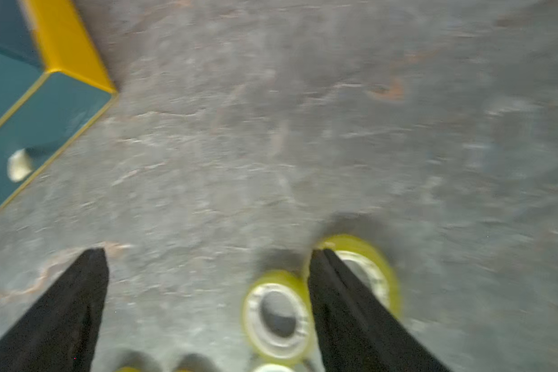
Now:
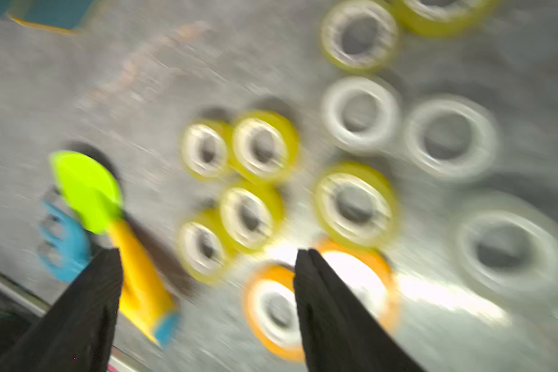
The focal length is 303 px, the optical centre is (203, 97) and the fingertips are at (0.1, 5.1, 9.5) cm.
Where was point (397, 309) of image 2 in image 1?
out of view
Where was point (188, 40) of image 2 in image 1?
[111, 259]
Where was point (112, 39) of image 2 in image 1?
[29, 235]
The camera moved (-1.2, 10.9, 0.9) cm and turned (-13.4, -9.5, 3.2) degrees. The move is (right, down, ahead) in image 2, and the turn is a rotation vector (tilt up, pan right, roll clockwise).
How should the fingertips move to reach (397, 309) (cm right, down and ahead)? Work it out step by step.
In image 1: out of view, so can't triangulate
Depth ≈ 18.1 cm
Right of the camera ≈ 11.6 cm
Down from the camera ≈ 11.9 cm
From the fingertips = (right, down, depth) − fingertips = (11.6, 11.9, 18.1) − (0.1, 5.1, 9.5) = (11.5, 6.8, 8.6) cm
Would closing now pinch that exact spot? no
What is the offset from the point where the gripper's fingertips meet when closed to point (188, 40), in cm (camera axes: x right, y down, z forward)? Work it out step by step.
In image 1: (111, 259)
Lens distortion: small, but non-square pixels can throw off triangulation
Depth ≈ 26.0 cm
Right of the camera ≈ -1.3 cm
Down from the camera ≈ -4.5 cm
From the fingertips = (right, down, depth) − fingertips = (-1.3, -4.5, 26.0) − (0.1, 5.1, 9.5) = (-1.4, -9.6, 16.5) cm
Would closing now pinch that exact spot? no
